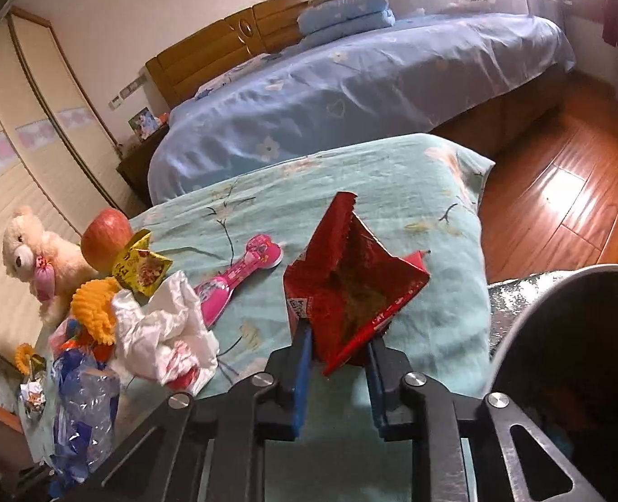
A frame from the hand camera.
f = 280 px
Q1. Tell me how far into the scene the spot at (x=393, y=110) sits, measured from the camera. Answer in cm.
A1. 50.1 centimetres.

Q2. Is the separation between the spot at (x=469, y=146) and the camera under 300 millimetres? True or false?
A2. False.

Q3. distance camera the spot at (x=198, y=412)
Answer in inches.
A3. 2.6 inches.

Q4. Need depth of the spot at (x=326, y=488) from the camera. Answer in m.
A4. 0.088 metres.

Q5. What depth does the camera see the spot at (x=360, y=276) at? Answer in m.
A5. 0.113 metres.

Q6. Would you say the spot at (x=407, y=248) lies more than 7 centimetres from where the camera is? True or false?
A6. True.

